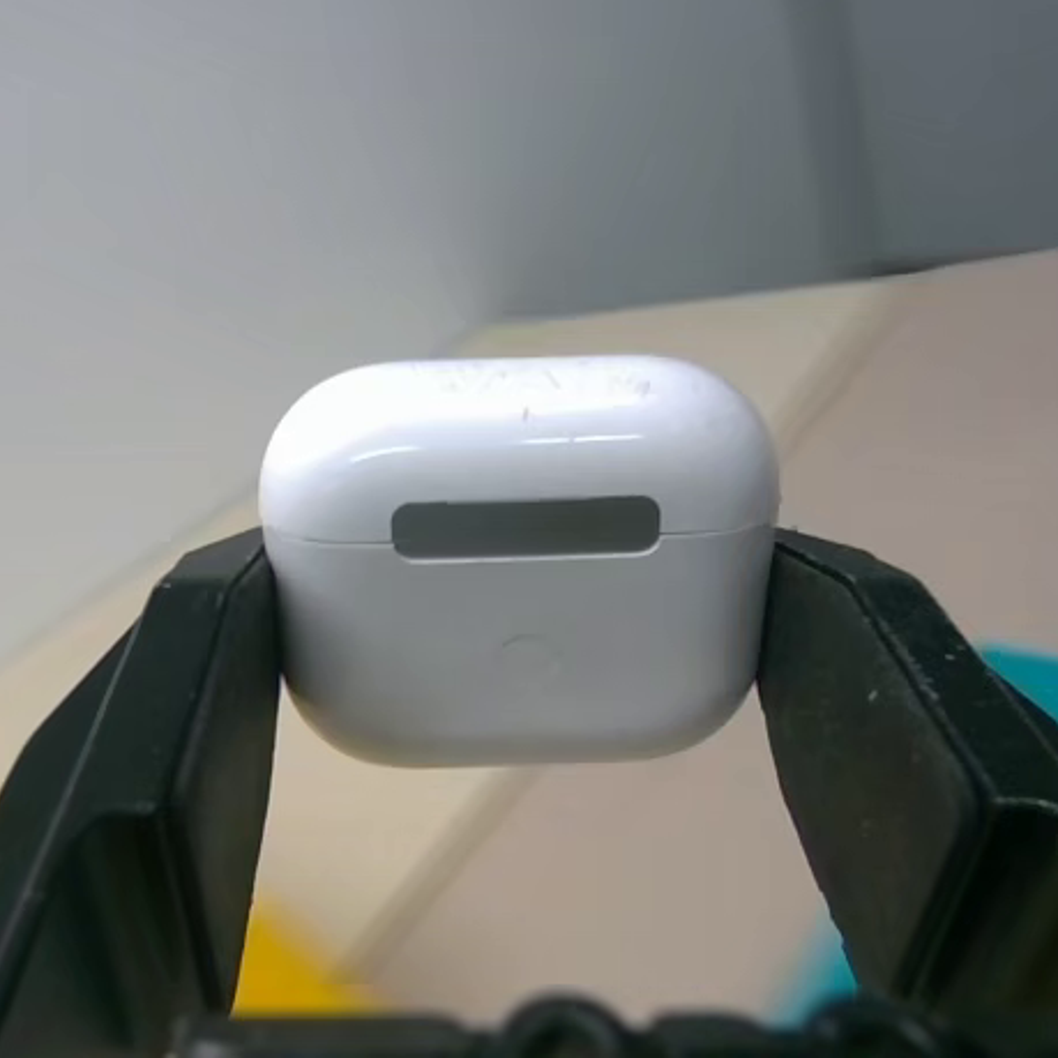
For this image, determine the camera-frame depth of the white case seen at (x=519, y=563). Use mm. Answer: 85 mm.
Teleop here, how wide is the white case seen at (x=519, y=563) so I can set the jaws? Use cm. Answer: 4.7 cm.
